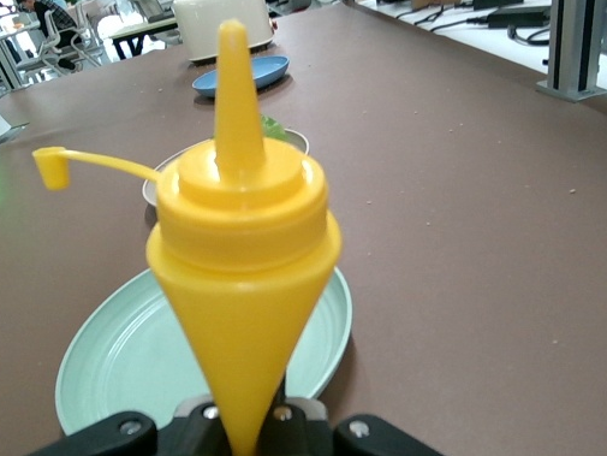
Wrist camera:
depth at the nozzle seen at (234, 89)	8.7 cm
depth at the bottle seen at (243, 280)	9.2 cm
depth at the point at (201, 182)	9.1 cm
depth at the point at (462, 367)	27.4 cm
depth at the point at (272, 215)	9.0 cm
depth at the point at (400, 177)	47.8 cm
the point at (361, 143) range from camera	56.8 cm
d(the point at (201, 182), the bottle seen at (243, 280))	2.1 cm
